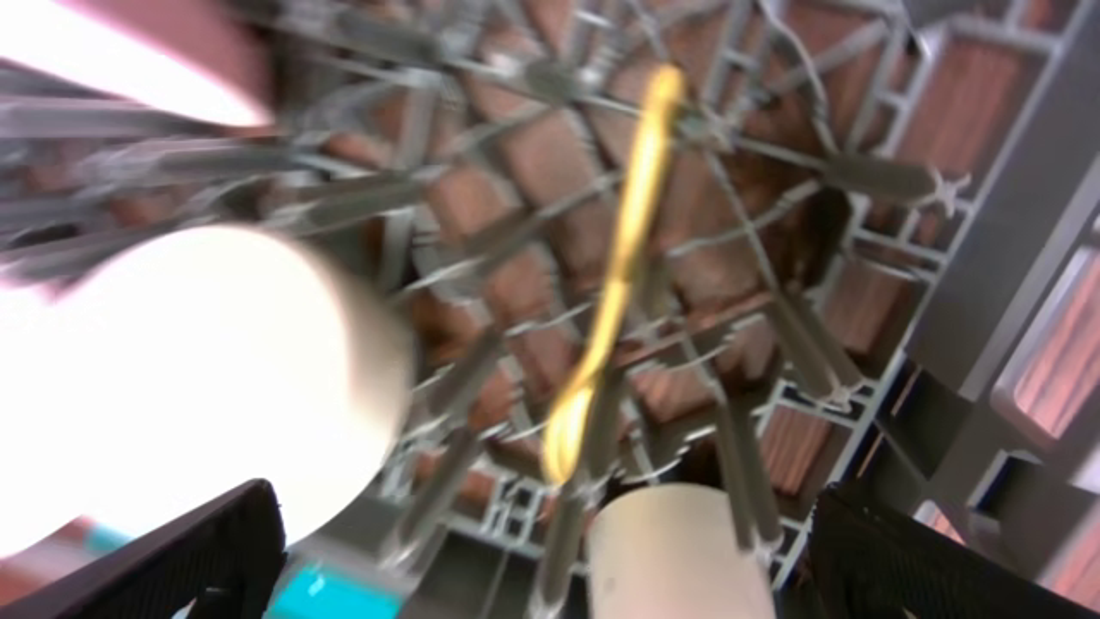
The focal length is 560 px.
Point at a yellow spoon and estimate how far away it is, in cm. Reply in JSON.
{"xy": [650, 153], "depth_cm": 19.5}
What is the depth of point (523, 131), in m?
0.233
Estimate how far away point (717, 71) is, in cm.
21.0
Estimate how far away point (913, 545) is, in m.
0.070
